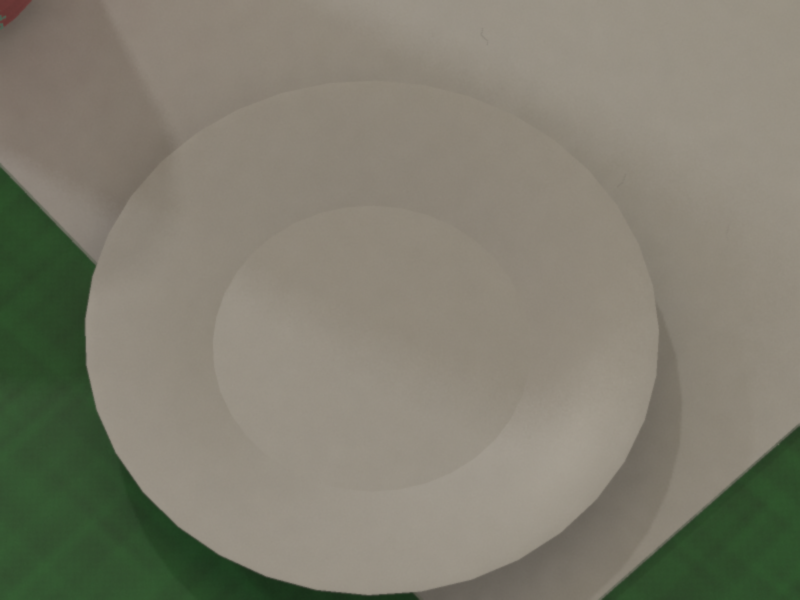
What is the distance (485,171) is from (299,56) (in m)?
0.072

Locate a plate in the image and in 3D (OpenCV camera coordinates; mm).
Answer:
[371,337], at (-8, 11, 791)

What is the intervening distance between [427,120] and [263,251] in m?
0.061

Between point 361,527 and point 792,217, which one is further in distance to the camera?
point 792,217

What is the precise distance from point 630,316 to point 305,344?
0.300 ft

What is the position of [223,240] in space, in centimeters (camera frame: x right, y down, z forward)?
(-5.0, -1.7, 80.0)

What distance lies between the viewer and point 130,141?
82.3 cm

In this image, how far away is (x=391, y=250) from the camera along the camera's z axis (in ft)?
2.637

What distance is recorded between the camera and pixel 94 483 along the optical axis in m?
0.776

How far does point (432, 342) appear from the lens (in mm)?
791

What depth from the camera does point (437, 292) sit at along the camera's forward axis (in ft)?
2.618

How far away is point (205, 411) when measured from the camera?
30.55 inches

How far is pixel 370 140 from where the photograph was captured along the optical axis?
811 mm

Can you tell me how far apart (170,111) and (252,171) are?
3.8 centimetres

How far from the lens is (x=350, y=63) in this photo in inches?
32.95

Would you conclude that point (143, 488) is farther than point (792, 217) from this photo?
No

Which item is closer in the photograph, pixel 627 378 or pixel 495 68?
pixel 627 378

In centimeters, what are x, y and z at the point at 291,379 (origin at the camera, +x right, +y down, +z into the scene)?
(-3.0, 2.2, 78.5)
